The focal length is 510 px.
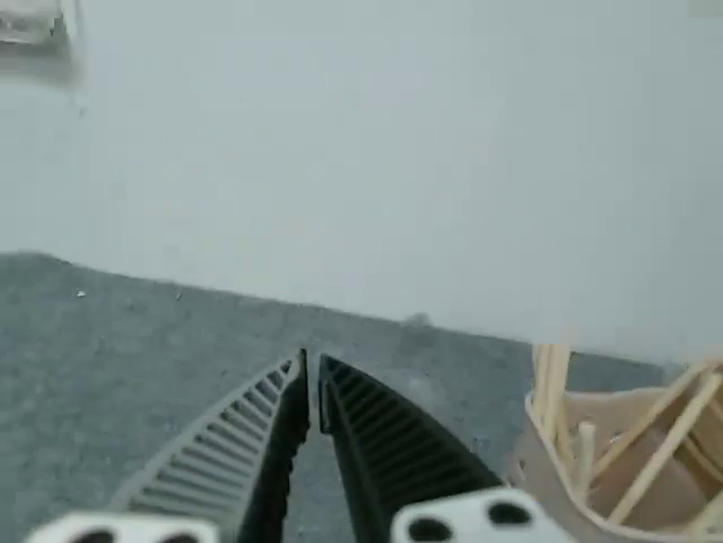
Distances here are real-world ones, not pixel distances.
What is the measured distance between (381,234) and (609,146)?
20.8 centimetres

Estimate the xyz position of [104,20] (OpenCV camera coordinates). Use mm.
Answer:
(-189, -184, 391)

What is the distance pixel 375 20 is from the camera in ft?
1.217

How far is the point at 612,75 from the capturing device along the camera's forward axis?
1.231 feet

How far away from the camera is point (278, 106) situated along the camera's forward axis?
1.375ft

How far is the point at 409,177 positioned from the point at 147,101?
0.229 m

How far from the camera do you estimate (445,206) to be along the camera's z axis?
47.1 centimetres

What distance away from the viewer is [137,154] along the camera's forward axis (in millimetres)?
464

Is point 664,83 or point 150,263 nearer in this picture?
point 664,83

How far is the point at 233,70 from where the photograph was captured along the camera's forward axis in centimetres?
40.4

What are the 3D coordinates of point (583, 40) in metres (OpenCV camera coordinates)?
(0.161, -0.157, 0.362)

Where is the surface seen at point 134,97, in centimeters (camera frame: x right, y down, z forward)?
(-18.1, -13.8, 42.8)

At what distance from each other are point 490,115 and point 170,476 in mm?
383

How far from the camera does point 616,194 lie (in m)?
0.449

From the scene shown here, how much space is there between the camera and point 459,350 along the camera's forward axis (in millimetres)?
511

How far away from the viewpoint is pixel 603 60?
0.369 metres

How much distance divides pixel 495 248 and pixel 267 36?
0.278 m

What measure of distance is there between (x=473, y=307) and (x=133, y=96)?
0.383 m

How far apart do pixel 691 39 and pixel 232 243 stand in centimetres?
41.7

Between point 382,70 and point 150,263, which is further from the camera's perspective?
point 150,263
